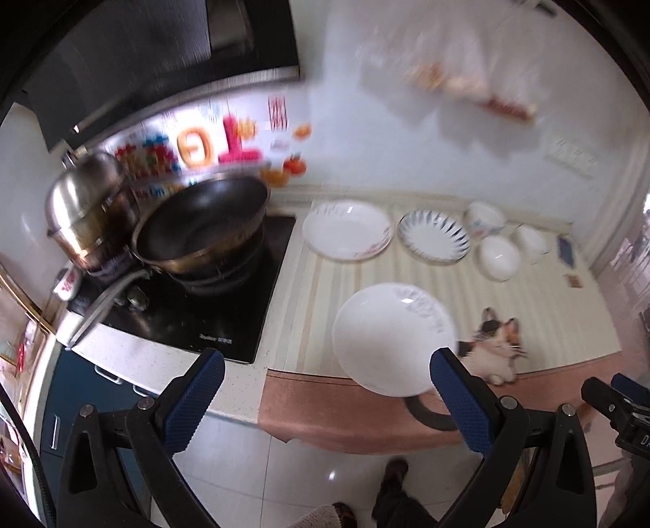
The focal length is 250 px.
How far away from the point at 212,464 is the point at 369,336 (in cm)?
100.3

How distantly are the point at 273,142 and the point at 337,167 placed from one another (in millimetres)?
171

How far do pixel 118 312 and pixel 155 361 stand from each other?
0.637ft

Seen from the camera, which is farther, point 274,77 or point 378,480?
point 378,480

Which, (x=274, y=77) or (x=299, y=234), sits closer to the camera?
(x=274, y=77)

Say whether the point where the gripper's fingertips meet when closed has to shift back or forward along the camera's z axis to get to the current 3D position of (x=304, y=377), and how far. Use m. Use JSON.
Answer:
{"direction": "forward", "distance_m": 0.221}

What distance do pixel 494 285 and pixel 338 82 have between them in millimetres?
545

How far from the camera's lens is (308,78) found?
0.400 meters

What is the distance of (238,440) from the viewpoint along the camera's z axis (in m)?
0.847

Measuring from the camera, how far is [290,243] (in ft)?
1.797

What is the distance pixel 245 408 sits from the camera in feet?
1.050

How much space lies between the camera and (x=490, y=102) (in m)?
0.309

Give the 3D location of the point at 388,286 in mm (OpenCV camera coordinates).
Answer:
(111, 23, 438)

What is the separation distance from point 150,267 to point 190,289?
128mm

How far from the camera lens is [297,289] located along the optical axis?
1.519 feet

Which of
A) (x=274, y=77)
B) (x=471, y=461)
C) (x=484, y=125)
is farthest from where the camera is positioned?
(x=471, y=461)

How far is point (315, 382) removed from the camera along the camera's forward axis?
0.347 metres

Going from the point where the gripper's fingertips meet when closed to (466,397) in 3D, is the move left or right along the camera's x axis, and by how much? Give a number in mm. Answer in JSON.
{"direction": "right", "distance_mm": 53}

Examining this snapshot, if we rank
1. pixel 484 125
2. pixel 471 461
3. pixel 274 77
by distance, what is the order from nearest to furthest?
pixel 274 77, pixel 484 125, pixel 471 461

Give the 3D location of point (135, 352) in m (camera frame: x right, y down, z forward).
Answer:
(-0.379, 0.156, 0.368)

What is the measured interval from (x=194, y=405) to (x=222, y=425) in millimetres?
1098

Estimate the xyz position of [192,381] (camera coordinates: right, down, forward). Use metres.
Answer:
(-0.054, 0.043, 0.082)

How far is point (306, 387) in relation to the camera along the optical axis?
342 millimetres

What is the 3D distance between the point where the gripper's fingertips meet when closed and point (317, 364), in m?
0.260

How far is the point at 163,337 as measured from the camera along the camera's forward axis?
0.391 meters

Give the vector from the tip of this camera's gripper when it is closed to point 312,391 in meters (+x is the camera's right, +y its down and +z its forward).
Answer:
(-0.021, 0.138, 0.206)

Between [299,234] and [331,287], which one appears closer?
[331,287]
